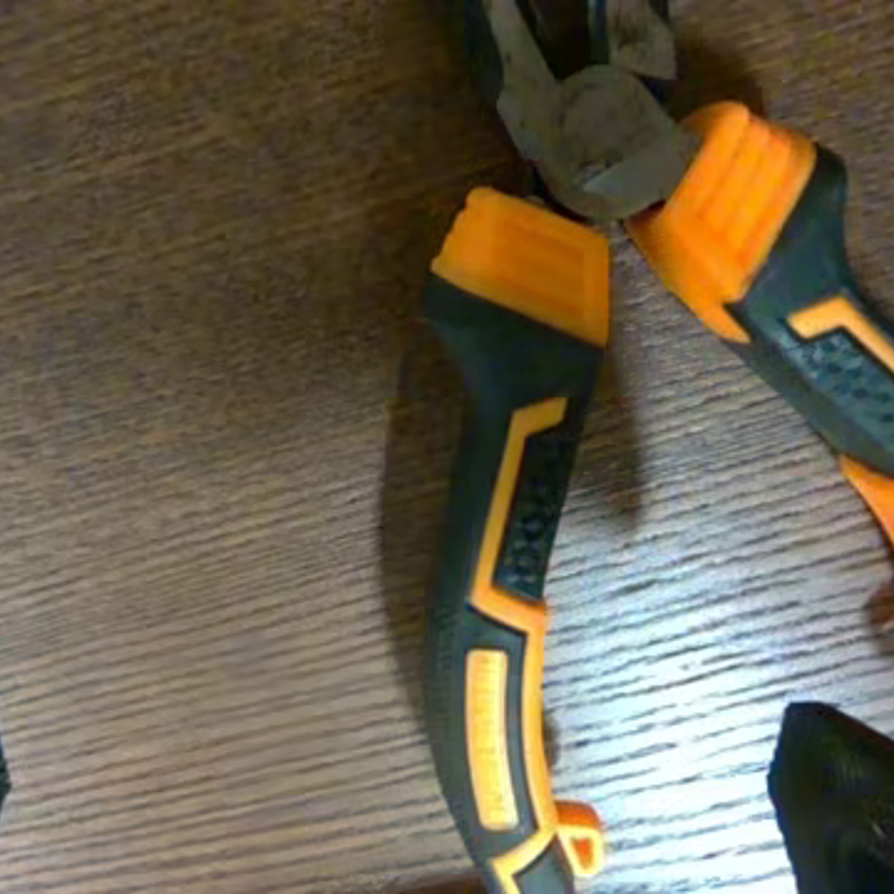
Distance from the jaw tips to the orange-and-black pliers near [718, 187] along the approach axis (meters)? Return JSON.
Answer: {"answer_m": 0.018}
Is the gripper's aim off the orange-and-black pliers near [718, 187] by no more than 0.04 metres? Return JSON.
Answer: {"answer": false}
